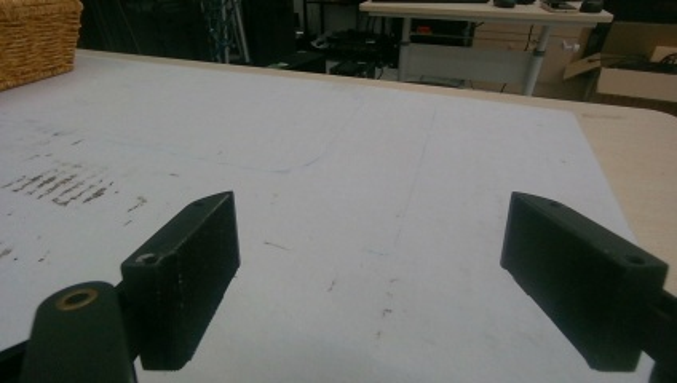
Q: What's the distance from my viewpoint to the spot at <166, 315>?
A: ~6.4 centimeters.
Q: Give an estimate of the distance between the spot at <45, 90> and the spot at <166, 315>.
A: ~46.5 centimeters.
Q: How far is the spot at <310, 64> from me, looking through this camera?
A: ~170.0 centimeters.
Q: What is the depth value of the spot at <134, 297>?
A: ~6.3 centimeters.
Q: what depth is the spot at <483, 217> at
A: ~20.1 centimeters.
